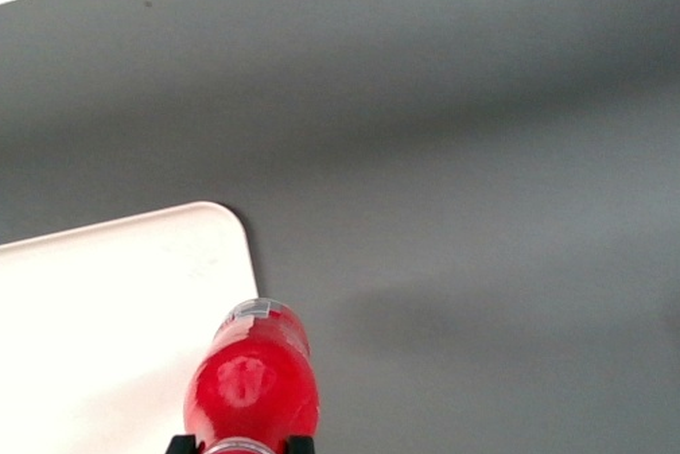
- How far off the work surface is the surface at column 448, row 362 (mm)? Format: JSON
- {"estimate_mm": 0}
